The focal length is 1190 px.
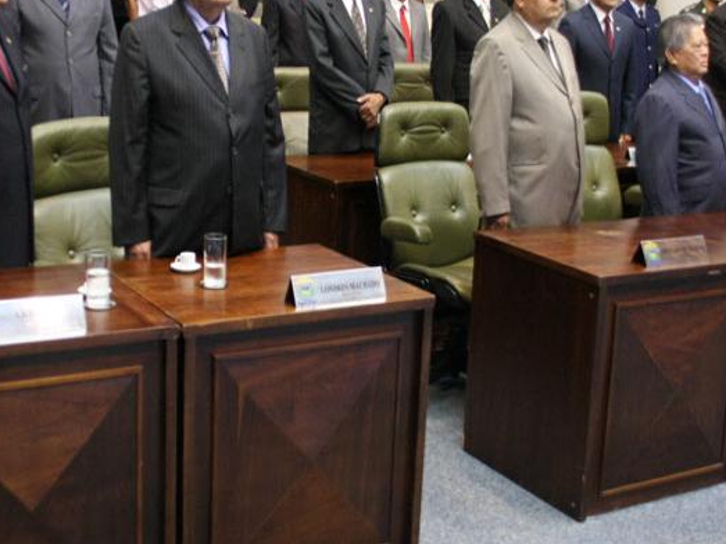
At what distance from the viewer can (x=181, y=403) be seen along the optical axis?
2.44 meters

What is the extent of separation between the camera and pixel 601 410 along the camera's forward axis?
3131 millimetres

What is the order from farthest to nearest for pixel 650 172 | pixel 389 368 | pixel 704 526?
pixel 650 172 → pixel 704 526 → pixel 389 368

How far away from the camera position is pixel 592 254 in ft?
10.7

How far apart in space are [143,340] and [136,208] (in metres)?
0.72

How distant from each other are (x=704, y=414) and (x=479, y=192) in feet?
3.15

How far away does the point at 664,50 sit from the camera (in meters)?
3.92

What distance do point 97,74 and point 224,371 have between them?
2239 mm

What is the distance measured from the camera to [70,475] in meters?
2.34

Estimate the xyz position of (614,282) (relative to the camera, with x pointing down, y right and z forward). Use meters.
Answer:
(0.03, 0.64, 3.05)

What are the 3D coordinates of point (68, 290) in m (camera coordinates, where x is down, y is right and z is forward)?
(0.04, -0.65, 2.59)

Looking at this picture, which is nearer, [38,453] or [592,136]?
[38,453]

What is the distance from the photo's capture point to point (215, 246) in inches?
104

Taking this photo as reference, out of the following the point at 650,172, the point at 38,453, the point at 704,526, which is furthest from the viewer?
the point at 650,172

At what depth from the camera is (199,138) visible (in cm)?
298

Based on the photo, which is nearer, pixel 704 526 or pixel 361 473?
pixel 361 473

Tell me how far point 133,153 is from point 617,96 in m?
3.66

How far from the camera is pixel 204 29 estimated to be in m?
3.00

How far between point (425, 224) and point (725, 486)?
4.18 ft

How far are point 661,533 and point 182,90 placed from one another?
169cm

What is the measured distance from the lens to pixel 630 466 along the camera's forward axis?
3.26 m

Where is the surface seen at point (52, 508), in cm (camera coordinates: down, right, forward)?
(47, -62, 234)
